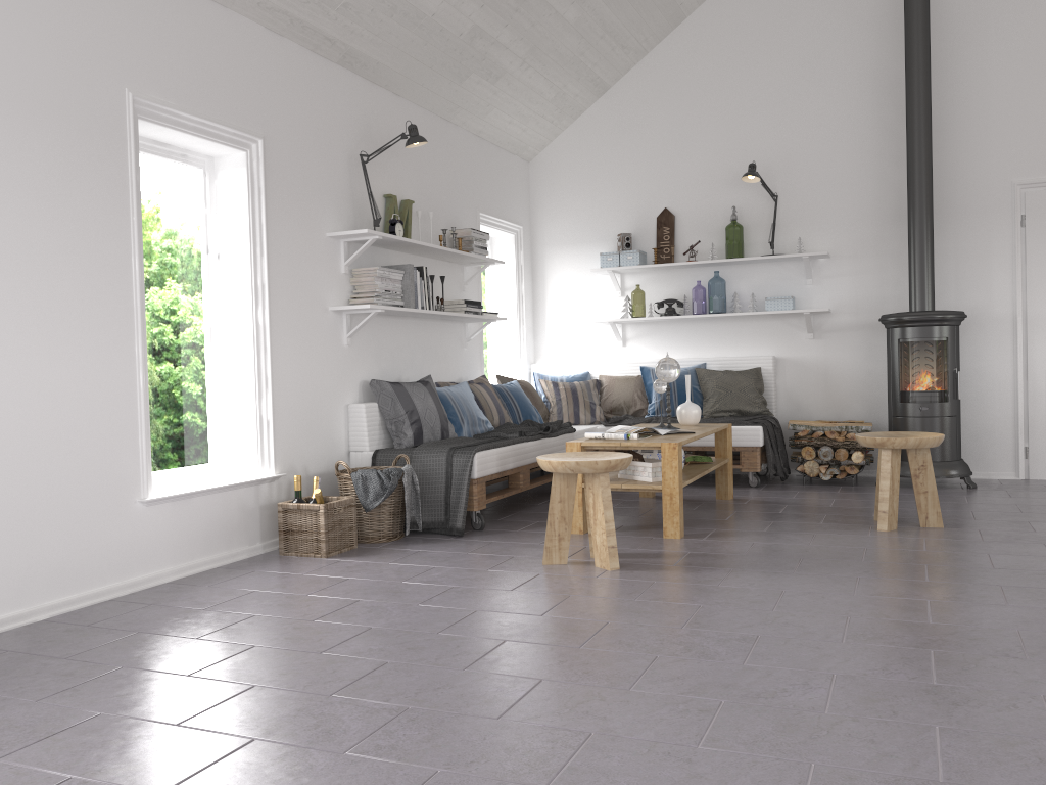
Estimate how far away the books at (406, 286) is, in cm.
548.8
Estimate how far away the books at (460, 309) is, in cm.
625.5
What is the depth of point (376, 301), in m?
5.32
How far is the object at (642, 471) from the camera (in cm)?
485.5
